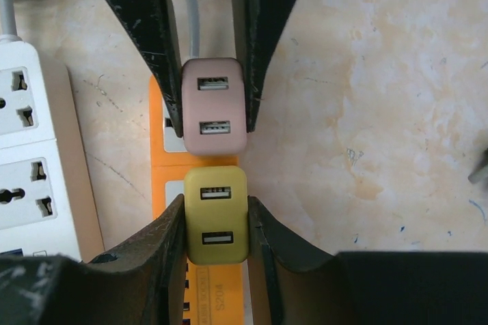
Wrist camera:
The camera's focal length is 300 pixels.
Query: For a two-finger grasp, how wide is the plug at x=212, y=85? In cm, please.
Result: About 2.5 cm.
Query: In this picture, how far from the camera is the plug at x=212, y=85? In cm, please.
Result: About 12.1 cm.
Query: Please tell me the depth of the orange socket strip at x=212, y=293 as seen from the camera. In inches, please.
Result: About 6.4 in.
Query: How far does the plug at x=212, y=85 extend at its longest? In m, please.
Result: About 0.039 m.
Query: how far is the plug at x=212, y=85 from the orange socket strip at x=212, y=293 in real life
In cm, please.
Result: About 11.2 cm.
